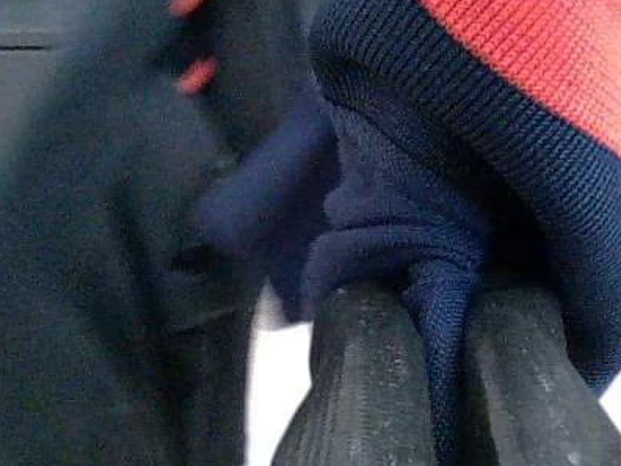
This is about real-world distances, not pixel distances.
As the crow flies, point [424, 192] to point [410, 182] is 0.2 centimetres.
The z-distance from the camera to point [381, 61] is 7.5 centimetres.
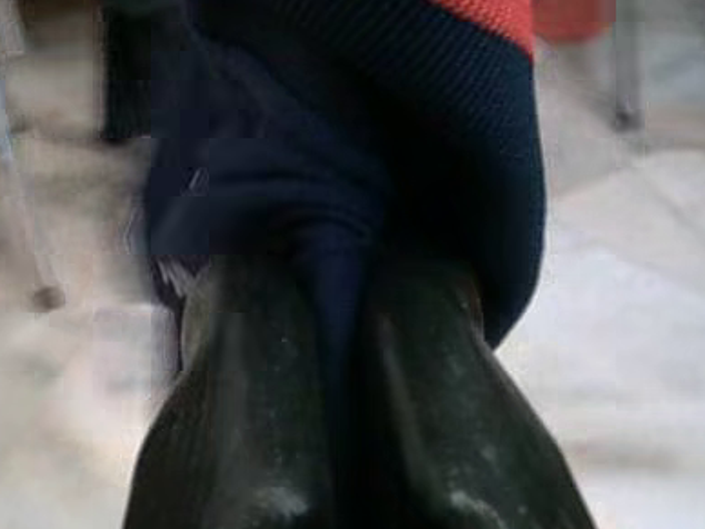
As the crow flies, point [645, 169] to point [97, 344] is 93.4 centimetres.
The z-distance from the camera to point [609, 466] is 93.4 centimetres.
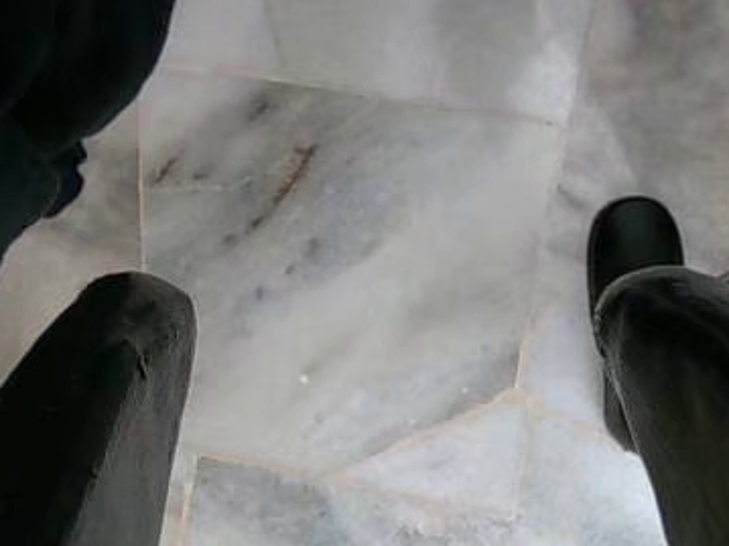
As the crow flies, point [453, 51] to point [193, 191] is 23.7 centimetres.
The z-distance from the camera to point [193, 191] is 67.2 centimetres.
